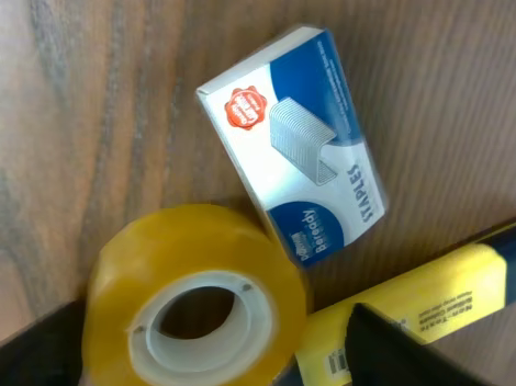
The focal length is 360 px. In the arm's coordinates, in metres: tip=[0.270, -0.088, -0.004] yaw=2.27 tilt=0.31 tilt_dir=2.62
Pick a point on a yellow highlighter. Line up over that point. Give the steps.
Yellow highlighter: at (436, 298)
Spot straight below the gripper: (200, 299)
Offset right in the picture ~ 0.073 m
Offset up in the picture ~ -0.004 m
Picture right, in the arm's axes = (cos(yaw), sin(yaw)) = (cos(2.27), sin(2.27)) = (-0.644, 0.765)
Picture up, in the arm's axes = (-sin(yaw), cos(yaw)) = (-0.765, -0.644)
Move = offset right * picture right + offset up * picture up = 0.073 * (-0.644, 0.765) + (-0.004) * (-0.765, -0.644) = (-0.044, 0.058) m
Target = tip + move = (0.270, -0.088) + (-0.044, 0.058) = (0.226, -0.030) m
Distance to move = sqrt((-0.044)**2 + 0.058**2) = 0.073 m
Lined up before the move (within 0.02 m)? 0.073 >= 0.02, so no
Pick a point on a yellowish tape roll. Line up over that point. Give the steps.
Yellowish tape roll: at (192, 248)
Spot straight below the gripper: (200, 299)
Offset right in the picture ~ -0.006 m
Offset up in the picture ~ 0.026 m
Picture right, in the arm's axes = (cos(yaw), sin(yaw)) = (cos(2.27), sin(2.27)) = (-0.644, 0.765)
Picture up, in the arm's axes = (-sin(yaw), cos(yaw)) = (-0.765, -0.644)
Move = offset right * picture right + offset up * picture up = -0.006 * (-0.644, 0.765) + 0.026 * (-0.765, -0.644) = (-0.016, -0.021) m
Target = tip + move = (0.270, -0.088) + (-0.016, -0.021) = (0.254, -0.109) m
Distance to move = sqrt((-0.016)**2 + (-0.021)**2) = 0.026 m
Lined up before the move (within 0.02 m)? 0.026 >= 0.02, so no
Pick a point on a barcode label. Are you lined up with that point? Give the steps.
Barcode label: at (336, 361)
Spot straight below the gripper: (200, 299)
Offset right in the picture ~ 0.038 m
Offset up in the picture ~ -0.019 m
Picture right, in the arm's axes = (cos(yaw), sin(yaw)) = (cos(2.27), sin(2.27)) = (-0.644, 0.765)
Picture up, in the arm's axes = (-sin(yaw), cos(yaw)) = (-0.765, -0.644)
Move = offset right * picture right + offset up * picture up = 0.038 * (-0.644, 0.765) + (-0.019) * (-0.765, -0.644) = (-0.010, 0.041) m
Target = tip + move = (0.270, -0.088) + (-0.010, 0.041) = (0.260, -0.047) m
Distance to move = sqrt((-0.010)**2 + 0.041**2) = 0.042 m
Lined up (within 0.02 m)? 0.042 >= 0.02, so no
